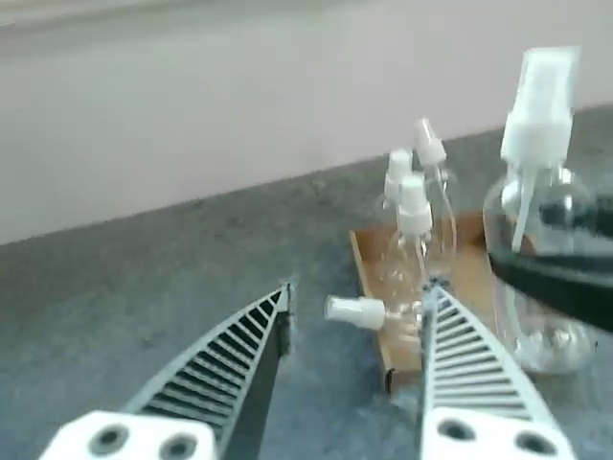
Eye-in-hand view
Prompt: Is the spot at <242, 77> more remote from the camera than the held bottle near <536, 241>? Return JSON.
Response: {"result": true}

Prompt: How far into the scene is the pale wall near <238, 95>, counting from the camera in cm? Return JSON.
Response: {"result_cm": 47.8}

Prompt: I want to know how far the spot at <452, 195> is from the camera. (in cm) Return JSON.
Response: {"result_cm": 45.9}

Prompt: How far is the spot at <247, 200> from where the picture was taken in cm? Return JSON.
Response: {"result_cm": 49.1}

